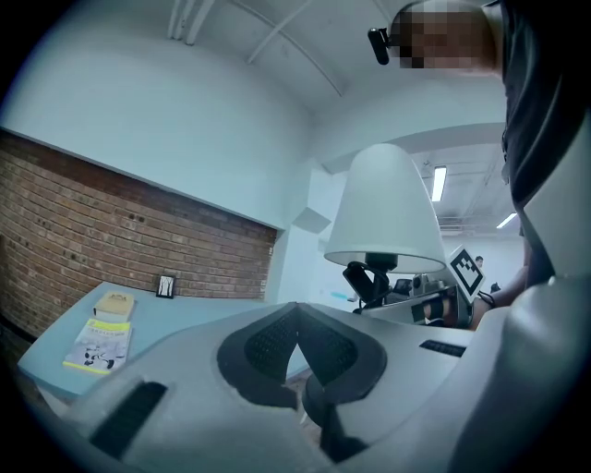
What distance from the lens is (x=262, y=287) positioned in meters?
1.24

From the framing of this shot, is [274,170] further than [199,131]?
Yes

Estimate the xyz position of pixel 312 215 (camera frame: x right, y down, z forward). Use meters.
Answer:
(0.150, -0.166, 1.265)

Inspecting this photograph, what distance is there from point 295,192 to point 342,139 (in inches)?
29.20

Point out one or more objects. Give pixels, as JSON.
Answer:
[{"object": "lamp", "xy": [386, 212]}]

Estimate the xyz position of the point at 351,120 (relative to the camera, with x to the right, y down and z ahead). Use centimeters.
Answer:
(59.7, -122.9, 120.6)

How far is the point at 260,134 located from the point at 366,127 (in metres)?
1.01

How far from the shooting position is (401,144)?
34.54 inches

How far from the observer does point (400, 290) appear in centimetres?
131.4

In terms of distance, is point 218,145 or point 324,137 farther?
point 324,137

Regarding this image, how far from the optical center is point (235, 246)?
1.09 metres

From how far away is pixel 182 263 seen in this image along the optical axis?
31.25 inches

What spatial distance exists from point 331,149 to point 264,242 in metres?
1.17

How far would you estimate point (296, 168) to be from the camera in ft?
4.60

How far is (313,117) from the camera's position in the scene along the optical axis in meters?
1.68

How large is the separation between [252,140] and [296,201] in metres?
0.67

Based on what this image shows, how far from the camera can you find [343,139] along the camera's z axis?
1218 mm

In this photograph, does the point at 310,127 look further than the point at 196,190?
Yes
